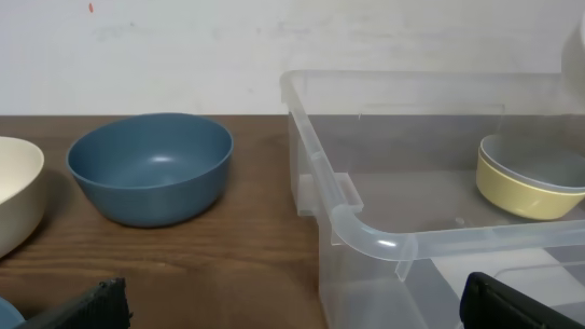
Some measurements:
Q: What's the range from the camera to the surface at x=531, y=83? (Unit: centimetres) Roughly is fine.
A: 42
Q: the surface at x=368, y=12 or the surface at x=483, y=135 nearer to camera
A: surface at x=483, y=135
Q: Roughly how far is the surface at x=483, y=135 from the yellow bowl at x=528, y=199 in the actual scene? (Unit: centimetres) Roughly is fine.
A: 11
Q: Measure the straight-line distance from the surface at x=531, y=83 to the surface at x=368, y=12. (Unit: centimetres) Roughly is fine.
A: 25
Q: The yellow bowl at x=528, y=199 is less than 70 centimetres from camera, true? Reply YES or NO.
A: YES
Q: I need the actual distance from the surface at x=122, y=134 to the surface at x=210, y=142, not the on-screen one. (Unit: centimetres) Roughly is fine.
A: 10
